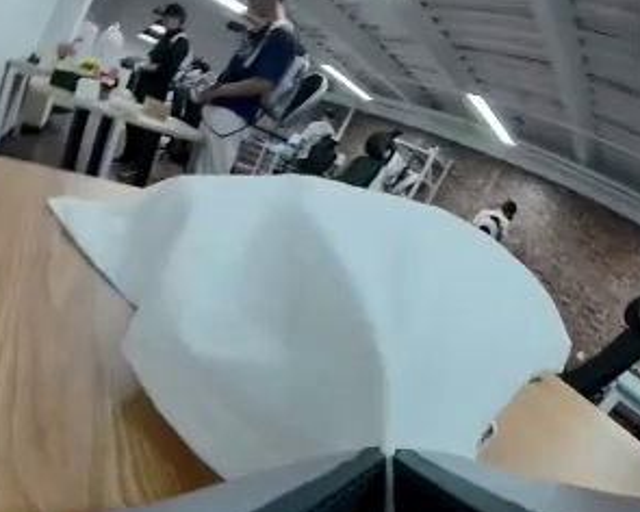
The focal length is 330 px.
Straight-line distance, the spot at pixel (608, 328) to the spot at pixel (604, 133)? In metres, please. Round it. about 2.5 m
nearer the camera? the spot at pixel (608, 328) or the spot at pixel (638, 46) the spot at pixel (638, 46)
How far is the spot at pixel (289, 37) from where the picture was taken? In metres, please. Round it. about 1.7 m
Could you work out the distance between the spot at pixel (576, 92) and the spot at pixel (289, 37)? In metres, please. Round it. about 2.7 m
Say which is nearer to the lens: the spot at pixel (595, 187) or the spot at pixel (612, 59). the spot at pixel (612, 59)
